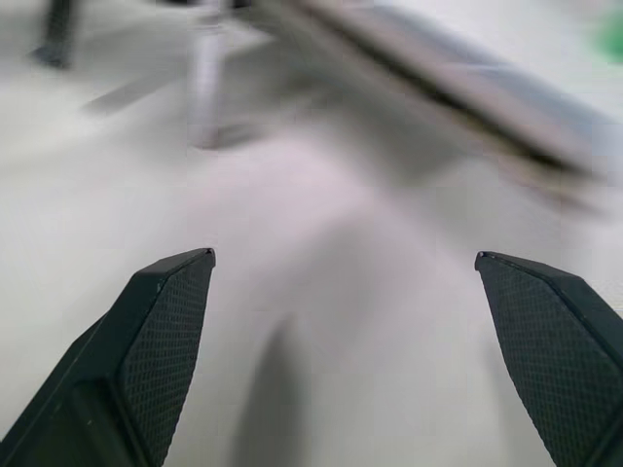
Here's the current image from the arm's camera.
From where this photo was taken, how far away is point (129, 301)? 6.8cm
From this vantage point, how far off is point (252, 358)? 12.4cm
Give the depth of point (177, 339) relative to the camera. 7.5cm
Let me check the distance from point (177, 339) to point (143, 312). 1.3cm
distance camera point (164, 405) 6.9cm
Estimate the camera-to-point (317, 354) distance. 12.8cm
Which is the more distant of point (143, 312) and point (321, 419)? point (321, 419)
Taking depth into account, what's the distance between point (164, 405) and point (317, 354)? 6.7cm
